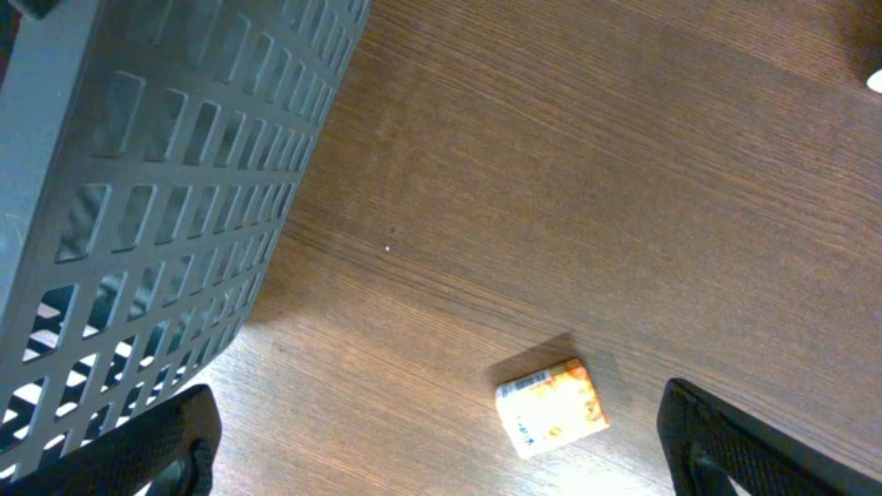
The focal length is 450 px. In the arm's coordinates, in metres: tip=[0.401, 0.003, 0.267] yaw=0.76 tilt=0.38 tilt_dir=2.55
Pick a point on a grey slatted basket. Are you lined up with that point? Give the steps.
Grey slatted basket: pixel (167, 95)
Spot straight below the gripper: (469, 263)
Gap right in the image ≈ -0.099 m
Gap up in the image ≈ 0.080 m
Image right, in the arm's axes = (cos(yaw), sin(yaw)) = (cos(0.76), sin(0.76)) = (0.725, 0.689)
Image up, in the arm's axes = (-sin(yaw), cos(yaw)) = (-0.689, 0.725)
Move = gap right × image right + gap up × image up = -0.099 × (0.725, 0.689) + 0.080 × (-0.689, 0.725) = (-0.127, -0.010) m
Goal = tip + move = (0.401, 0.003) + (-0.127, -0.010) = (0.274, -0.007) m
Distance to move = √((-0.127)² + (-0.010)²) = 0.127 m
Lined up (within 0.02 m)? 0.127 ≥ 0.02, so no
